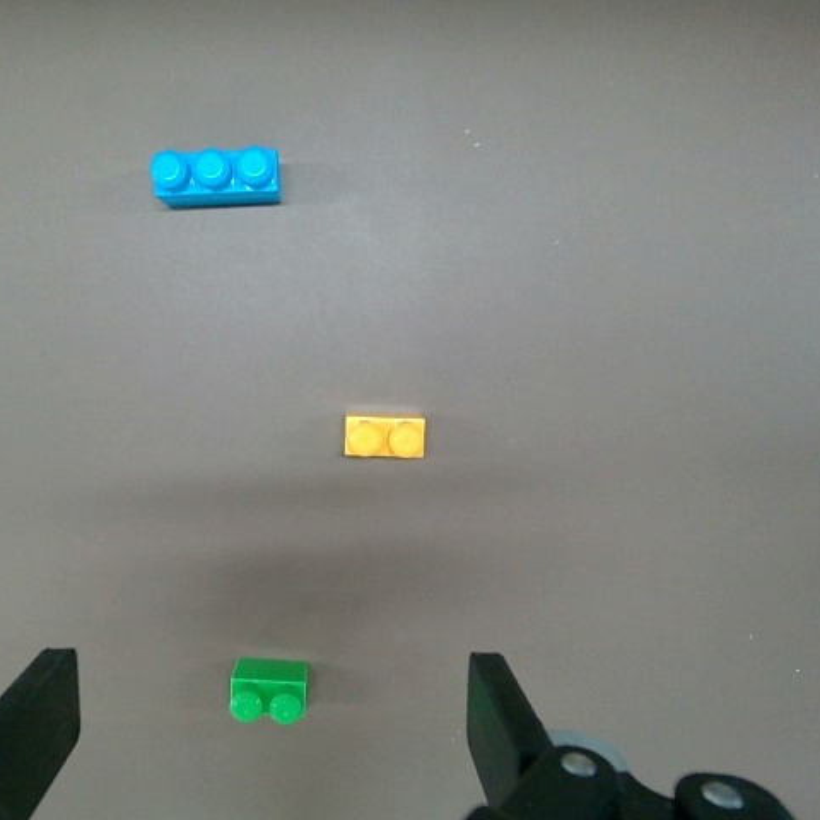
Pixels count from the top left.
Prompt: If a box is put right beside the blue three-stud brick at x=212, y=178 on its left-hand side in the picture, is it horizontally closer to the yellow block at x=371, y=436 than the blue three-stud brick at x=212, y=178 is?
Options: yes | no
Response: no

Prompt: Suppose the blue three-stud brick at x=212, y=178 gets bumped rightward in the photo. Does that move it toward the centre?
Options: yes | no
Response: yes

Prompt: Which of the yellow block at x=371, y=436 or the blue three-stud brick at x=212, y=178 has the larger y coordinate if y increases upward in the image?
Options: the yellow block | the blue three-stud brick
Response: the blue three-stud brick

